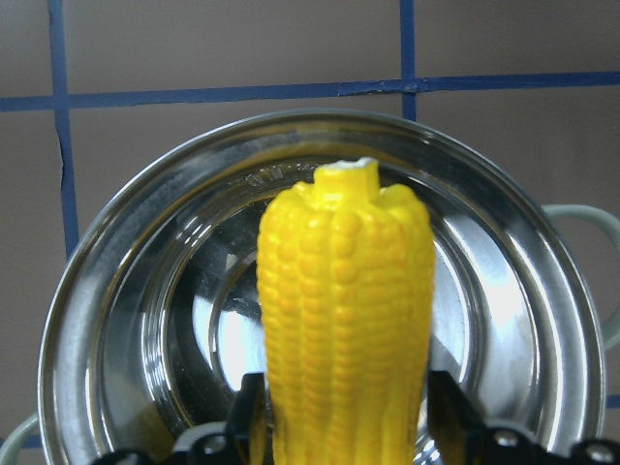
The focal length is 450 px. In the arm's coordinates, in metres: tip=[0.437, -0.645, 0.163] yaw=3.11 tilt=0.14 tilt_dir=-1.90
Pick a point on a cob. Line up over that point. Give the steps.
Cob: at (345, 257)
Where the gripper would land: (345, 395)
Offset right in the picture: about -0.003 m
Offset up in the picture: about 0.050 m
Picture right, in the arm's axes = (cos(yaw), sin(yaw)) = (cos(3.11), sin(3.11)) = (-1.000, 0.032)
Picture up, in the arm's axes = (-sin(yaw), cos(yaw)) = (-0.032, -1.000)
Move = offset right * picture right + offset up * picture up = -0.003 * (-1.000, 0.032) + 0.050 * (-0.032, -1.000) = (0.001, -0.050) m
New position = tip + move = (0.437, -0.645) + (0.001, -0.050) = (0.438, -0.695) m
Length of the move = sqrt(0.001^2 + (-0.050)^2) = 0.050 m
Lined up before the move (within 0.02 m)? 0.050 >= 0.02, so no
